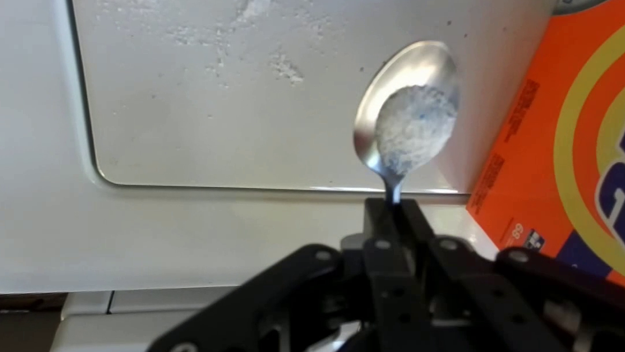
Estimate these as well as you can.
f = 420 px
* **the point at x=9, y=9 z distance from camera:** 20.9 centimeters
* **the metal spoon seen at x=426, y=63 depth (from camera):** 14.2 centimeters
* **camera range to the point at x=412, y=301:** 9.4 centimeters
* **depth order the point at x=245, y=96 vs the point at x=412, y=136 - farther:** The point at x=245, y=96
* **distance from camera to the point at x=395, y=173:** 16.0 centimeters
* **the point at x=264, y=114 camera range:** 26.2 centimeters
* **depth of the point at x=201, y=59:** 23.7 centimeters
